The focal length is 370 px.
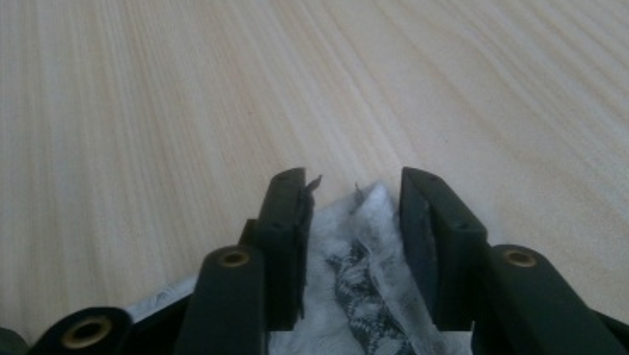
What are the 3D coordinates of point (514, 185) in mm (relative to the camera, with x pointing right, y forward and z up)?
(58, 106, -2)

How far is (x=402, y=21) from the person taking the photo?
13.4cm

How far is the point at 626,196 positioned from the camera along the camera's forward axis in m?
0.101

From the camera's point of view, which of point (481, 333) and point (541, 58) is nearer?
point (481, 333)

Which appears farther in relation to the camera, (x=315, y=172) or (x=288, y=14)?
(x=288, y=14)

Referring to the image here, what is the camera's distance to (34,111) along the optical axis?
140mm

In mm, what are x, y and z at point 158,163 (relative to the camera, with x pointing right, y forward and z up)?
(-52, 124, 5)

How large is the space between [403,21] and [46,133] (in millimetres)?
137

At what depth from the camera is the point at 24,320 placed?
109 mm

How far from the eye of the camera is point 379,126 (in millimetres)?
119

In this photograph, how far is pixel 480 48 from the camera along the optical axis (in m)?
0.126

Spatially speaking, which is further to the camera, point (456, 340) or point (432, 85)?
point (432, 85)

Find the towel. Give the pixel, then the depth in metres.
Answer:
(359, 309), 0.096 metres

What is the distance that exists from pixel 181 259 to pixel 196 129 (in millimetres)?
44

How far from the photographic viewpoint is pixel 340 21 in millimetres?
138

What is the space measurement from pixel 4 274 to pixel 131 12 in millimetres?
109

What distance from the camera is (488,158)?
110 millimetres

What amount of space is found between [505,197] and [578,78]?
49 millimetres
